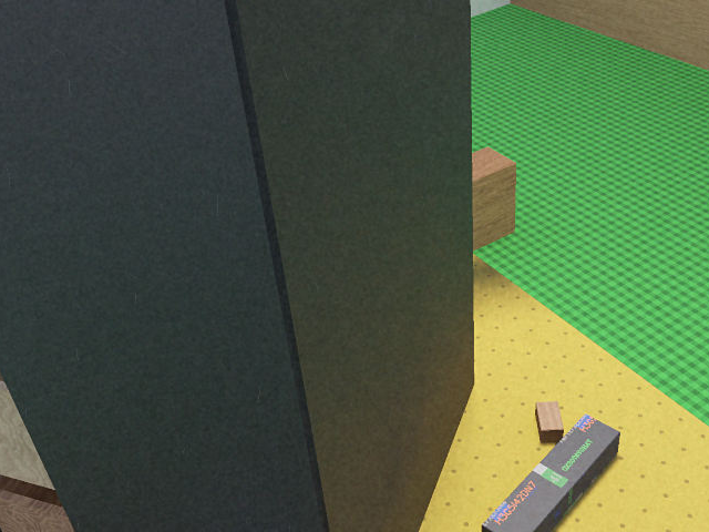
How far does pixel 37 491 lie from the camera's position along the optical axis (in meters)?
0.864

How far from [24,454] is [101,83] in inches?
16.44

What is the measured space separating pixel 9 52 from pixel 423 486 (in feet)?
1.936

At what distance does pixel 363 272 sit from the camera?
23.33 inches

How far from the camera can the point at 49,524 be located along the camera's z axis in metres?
0.791

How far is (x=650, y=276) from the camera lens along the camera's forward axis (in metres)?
2.577

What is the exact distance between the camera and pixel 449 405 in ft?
3.002

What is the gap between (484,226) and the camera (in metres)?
2.738

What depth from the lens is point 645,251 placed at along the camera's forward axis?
2.685 metres

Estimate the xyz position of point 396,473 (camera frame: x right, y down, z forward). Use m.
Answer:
(0.037, 0.186, 0.752)

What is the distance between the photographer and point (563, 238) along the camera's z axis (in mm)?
2781

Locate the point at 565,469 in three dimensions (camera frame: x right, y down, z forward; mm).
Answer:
(221, 213, 870)

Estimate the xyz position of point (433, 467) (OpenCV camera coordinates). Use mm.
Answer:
(84, 213, 889)

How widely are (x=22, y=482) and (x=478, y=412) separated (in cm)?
49.9

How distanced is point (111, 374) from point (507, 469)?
0.500 m

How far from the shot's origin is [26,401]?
0.646m

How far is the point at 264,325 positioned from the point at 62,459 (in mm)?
283

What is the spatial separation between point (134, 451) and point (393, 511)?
9.99 inches
